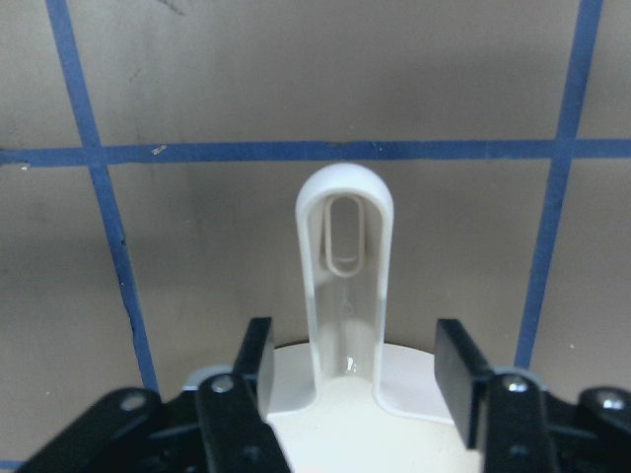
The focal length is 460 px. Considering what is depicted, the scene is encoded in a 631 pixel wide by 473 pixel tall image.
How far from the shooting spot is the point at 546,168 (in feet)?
0.751

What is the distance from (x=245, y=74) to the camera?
0.222 m

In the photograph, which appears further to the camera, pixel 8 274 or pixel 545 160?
pixel 8 274

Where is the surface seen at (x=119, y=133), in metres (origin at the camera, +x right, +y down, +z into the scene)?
(-0.104, -0.053, 0.236)

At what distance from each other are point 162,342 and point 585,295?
9.75 inches

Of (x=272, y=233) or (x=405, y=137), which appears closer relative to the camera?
(x=405, y=137)

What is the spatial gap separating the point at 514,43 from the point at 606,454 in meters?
0.178

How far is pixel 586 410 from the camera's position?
0.326 feet

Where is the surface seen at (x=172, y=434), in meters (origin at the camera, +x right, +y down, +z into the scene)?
(-0.032, 0.044, 0.100)

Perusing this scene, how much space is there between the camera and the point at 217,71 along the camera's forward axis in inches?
8.74

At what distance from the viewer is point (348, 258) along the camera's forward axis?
0.811 feet

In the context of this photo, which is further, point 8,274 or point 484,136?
point 8,274

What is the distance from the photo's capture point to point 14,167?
24.7cm

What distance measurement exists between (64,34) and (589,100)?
0.254 meters

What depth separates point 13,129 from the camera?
239 mm

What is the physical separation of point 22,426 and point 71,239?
0.502ft

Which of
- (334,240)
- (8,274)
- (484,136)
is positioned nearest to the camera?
(484,136)

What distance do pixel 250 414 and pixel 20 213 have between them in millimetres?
230

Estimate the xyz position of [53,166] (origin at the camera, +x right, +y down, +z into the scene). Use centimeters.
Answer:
(-14.3, -3.7, 24.5)

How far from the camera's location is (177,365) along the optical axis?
28.6cm

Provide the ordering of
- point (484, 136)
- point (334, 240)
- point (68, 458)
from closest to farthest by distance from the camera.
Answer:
1. point (68, 458)
2. point (484, 136)
3. point (334, 240)

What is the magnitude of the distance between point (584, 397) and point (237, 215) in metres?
0.186

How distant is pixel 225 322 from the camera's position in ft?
0.893
